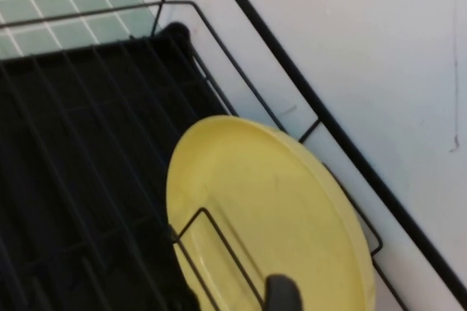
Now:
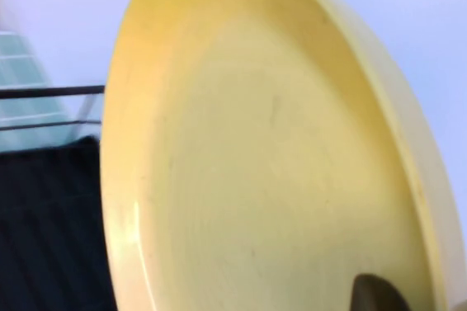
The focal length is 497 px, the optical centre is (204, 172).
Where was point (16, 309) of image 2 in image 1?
[99, 210]
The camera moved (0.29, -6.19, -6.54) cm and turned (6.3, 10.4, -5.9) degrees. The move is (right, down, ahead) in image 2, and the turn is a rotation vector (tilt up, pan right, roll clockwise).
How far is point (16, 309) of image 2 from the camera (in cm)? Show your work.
In image 1: (99, 210)
Lens distortion: small
With the camera's turn undone = (99, 210) rotated by (-6.3, -10.4, 5.9) degrees = (-9, 253)
Disparity in y = 253 - 309 = -56 px
Pixels from centre = 253 - 172 = 81 px
Depth = (focal length · move down - pixels from centre · move ahead) / disparity = (497 · (-6.19) - 81 · (-6.54)) / (-56) = (-3076.43 - (-529.74)) / (-56) = -2546.69 / (-56) = 45.5 cm
